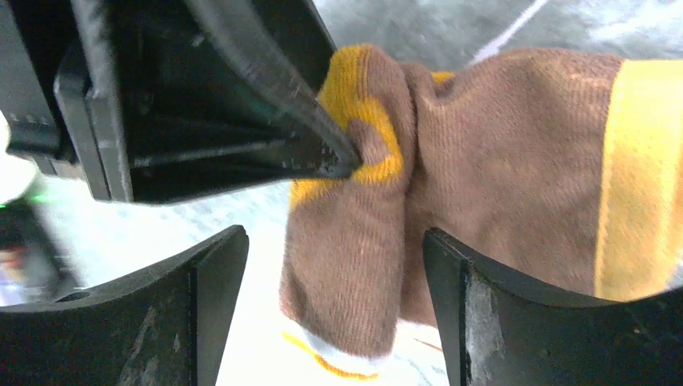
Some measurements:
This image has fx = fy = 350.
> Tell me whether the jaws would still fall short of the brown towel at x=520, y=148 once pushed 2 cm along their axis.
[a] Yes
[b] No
[b]
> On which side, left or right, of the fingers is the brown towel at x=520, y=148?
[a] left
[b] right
[b]
